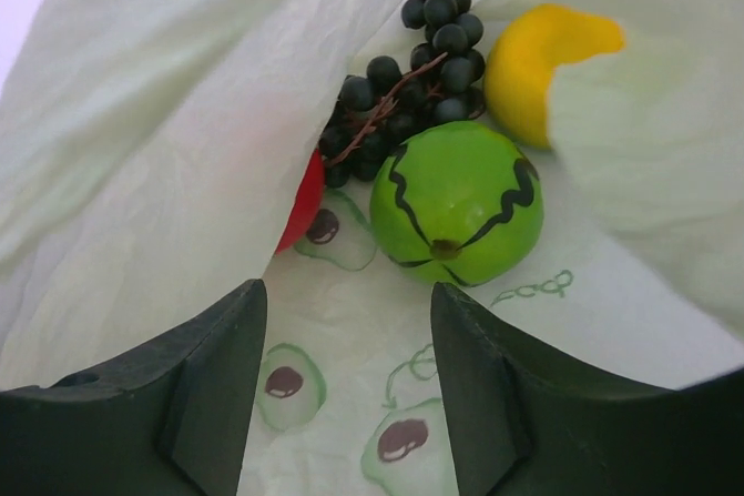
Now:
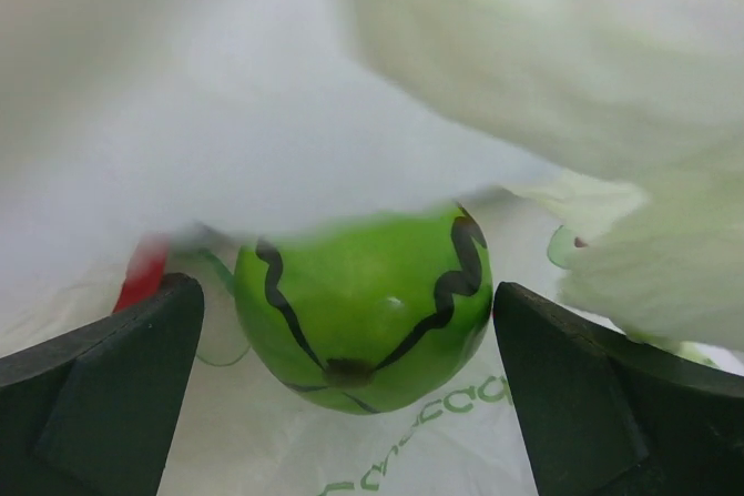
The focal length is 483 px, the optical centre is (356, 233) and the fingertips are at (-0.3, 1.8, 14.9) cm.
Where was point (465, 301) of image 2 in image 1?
[522, 209]
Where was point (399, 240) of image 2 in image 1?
[480, 170]
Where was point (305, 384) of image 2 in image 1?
[417, 259]
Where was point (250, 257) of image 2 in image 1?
[384, 181]
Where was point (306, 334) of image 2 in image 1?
[420, 224]
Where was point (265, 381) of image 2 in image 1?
[388, 271]
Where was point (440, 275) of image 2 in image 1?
[504, 191]
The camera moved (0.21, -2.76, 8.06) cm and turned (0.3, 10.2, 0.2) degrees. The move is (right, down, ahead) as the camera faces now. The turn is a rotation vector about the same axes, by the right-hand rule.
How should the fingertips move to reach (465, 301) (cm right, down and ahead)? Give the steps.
In image 1: (522, 209)
Lens distortion: small
Corrected for the turn = (522, 209) rotated by (-0.3, -10.2, -0.2) degrees = (430, 212)
Shift in y = 212 - 301 = -89 px
Pixels from centre = 212 - 233 = -21 px
Depth = (focal length * move down - pixels from centre * move ahead) / shift = (483 * (-2.76) - (-21) * 8.06) / (-89) = (-1333.08 - (-169.26)) / (-89) = -1163.82 / (-89) = 13.1 cm
Right of the camera = (x - centre x) * depth / focal length = (465 - 356) * 13.1 / 483 = 3.0 cm
Down from the camera = (y - centre y) * depth / focal length = (301 - 233) * 13.1 / 483 = 1.8 cm
From the fingertips = (right, down, depth) - fingertips = (3.0, 1.8, 13.1) - (-0.3, 1.8, 14.9) = (3.3, 0.0, -1.8) cm
Is that point where the fingertips would close? maybe
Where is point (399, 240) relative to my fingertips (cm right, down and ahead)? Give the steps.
In image 1: (480, 170)
Lens distortion: small
Corrected for the turn = (480, 170) rotated by (-0.3, -10.2, -0.2) degrees = (391, 174)
Shift in y = 174 - 240 = -66 px
Pixels from centre = 174 - 233 = -59 px
Depth = (focal length * move down - pixels from centre * move ahead) / shift = (483 * (-2.76) - (-59) * 8.06) / (-66) = (-1333.08 - (-475.54)) / (-66) = -857.54 / (-66) = 13.0 cm
Right of the camera = (x - centre x) * depth / focal length = (399 - 356) * 13.0 / 483 = 1.2 cm
Down from the camera = (y - centre y) * depth / focal length = (240 - 233) * 13.0 / 483 = 0.2 cm
From the fingertips = (right, down, depth) - fingertips = (1.2, 0.2, 13.0) - (-0.3, 1.8, 14.9) = (1.5, -1.6, -1.9) cm
Is that point where the fingertips would close? no
